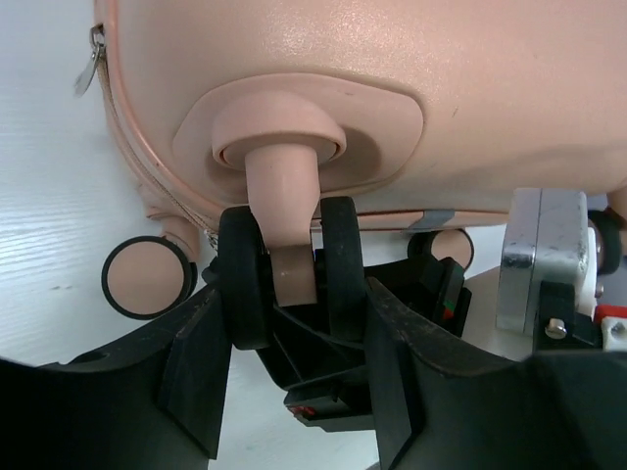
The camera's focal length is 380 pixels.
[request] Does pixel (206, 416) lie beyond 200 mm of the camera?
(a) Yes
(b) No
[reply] (b)
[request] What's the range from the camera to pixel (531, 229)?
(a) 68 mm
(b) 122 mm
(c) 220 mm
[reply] (b)
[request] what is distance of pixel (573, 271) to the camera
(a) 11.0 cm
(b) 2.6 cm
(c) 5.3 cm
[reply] (a)
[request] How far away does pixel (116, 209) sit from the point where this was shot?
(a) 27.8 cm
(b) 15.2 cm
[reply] (a)
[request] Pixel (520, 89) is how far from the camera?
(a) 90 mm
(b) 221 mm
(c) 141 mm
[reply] (c)
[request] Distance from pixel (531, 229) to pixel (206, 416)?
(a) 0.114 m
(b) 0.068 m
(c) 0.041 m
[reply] (a)
